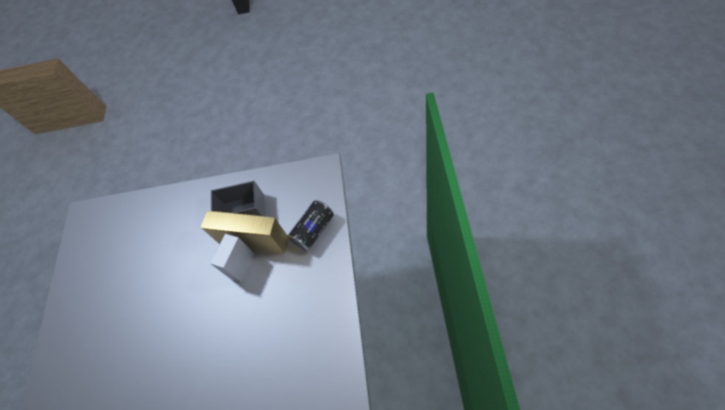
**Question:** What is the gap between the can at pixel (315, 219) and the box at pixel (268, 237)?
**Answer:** 1 cm

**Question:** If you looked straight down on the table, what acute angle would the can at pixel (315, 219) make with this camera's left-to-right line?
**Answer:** 57 degrees

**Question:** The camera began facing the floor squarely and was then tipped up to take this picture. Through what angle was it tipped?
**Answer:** 29 degrees

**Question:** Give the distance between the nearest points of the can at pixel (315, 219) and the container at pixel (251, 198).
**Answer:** 10 cm

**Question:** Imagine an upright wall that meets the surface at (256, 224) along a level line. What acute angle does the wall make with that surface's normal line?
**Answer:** 0 degrees

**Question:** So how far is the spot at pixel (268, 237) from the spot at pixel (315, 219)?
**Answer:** 13 cm

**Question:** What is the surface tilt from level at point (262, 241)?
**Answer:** 90 degrees

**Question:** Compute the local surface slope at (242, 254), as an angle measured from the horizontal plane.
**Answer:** 90 degrees

